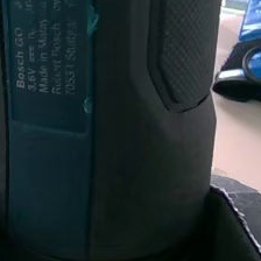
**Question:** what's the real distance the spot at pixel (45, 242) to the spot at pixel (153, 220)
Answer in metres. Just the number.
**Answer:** 0.017

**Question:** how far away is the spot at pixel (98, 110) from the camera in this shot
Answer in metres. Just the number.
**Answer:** 0.063

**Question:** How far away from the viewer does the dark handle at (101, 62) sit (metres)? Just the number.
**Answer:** 0.061

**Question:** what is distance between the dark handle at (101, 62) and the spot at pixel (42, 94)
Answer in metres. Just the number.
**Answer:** 0.010

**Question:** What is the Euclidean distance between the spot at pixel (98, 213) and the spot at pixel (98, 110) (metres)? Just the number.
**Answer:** 0.016

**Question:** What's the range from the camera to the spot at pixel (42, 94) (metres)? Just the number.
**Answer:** 0.064

